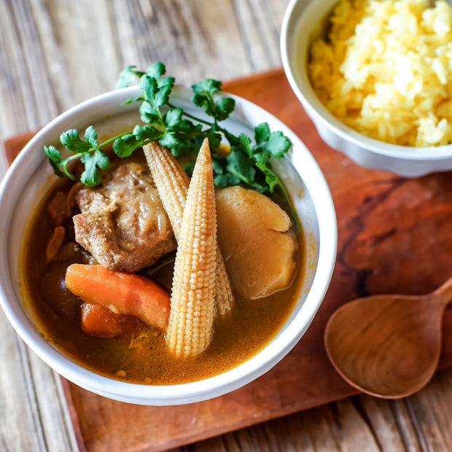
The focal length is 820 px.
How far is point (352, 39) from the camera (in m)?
0.416
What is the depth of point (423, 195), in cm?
41.5
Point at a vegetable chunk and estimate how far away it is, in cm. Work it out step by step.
Position in the image: (195, 265)
Endpoints: (188, 355), (205, 139)
Size in the image = sqrt((205 - 188)**2 + (355 - 139)**2) = 217 px
Physical size ~ 9.0 cm
Distance from the camera = focal length * physical size / size in the image = 820 * 9.0 / 217 = 34.0 cm
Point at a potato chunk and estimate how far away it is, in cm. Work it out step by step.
Position in the image: (255, 242)
Endpoints: (236, 186), (273, 291)
Size in the image = sqrt((273 - 236)**2 + (291 - 186)**2) = 111 px
Physical size ~ 4.9 cm
Distance from the camera = focal length * physical size / size in the image = 820 * 4.9 / 111 = 36.2 cm
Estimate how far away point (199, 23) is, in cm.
46.5
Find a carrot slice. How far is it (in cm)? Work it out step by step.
Position in the image: (120, 292)
Endpoints: (65, 273), (169, 310)
Size in the image = sqrt((169 - 65)**2 + (310 - 273)**2) = 110 px
Physical size ~ 4.7 cm
Distance from the camera = focal length * physical size / size in the image = 820 * 4.7 / 110 = 35.0 cm
